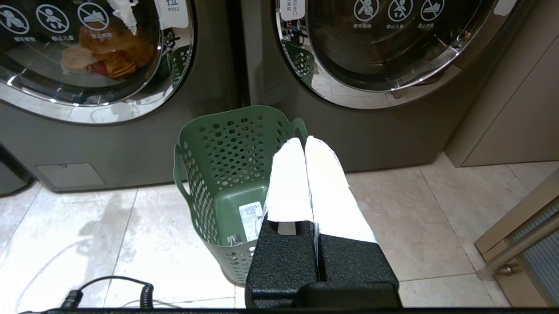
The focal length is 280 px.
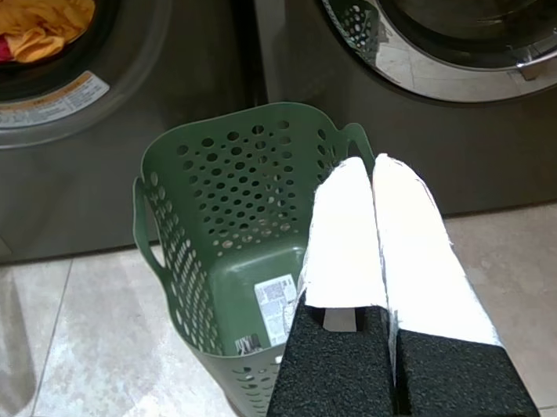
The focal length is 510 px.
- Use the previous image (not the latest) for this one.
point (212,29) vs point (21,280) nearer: point (212,29)
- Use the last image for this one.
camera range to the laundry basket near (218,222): 88.9 centimeters
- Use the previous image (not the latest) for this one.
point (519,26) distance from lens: 67.1 centimeters
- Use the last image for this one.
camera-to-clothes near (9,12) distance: 81.7 centimeters
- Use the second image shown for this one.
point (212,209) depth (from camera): 86.6 centimeters
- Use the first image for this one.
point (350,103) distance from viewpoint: 75.1 centimeters
